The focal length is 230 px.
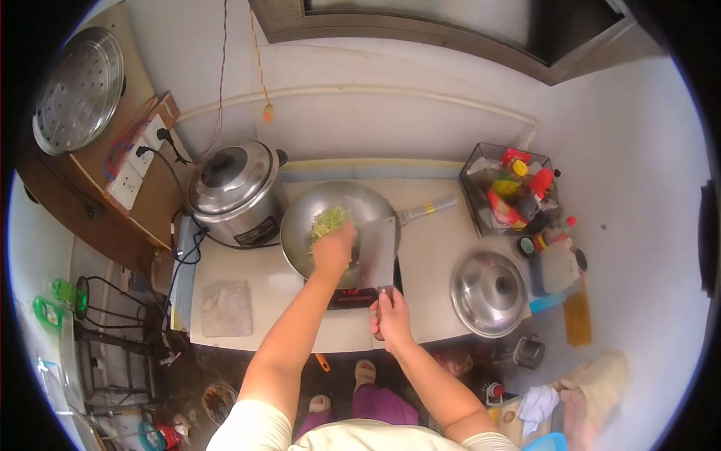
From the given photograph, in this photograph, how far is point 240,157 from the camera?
50.4 centimetres

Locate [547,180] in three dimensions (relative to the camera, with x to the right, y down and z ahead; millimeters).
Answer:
(688, -216, 647)

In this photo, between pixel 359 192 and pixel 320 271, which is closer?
pixel 320 271

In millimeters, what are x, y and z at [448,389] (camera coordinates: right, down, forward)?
(138, 247, 300)

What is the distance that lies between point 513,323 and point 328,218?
0.71 metres

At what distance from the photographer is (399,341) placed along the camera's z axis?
36.2cm

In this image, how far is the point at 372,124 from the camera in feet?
2.45

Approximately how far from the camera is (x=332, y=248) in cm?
40.7

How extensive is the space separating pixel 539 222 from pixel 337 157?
80.1 cm

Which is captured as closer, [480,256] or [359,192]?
[359,192]

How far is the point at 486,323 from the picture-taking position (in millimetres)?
667

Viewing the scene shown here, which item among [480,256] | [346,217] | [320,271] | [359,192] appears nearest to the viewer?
[320,271]

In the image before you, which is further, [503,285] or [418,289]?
[418,289]

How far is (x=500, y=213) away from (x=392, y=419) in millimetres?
670

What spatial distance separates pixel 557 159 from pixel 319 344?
3.870ft

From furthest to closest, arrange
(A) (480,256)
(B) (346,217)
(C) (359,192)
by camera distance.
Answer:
(A) (480,256), (B) (346,217), (C) (359,192)

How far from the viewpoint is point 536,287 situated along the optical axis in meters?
0.65

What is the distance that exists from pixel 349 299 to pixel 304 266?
15.5 cm

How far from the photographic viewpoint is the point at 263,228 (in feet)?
2.01

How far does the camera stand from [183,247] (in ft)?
1.92

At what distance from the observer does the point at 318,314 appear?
1.236 feet

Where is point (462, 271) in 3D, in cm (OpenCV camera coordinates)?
(33.5, 11.4, 73.3)

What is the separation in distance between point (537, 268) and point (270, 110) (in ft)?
3.27
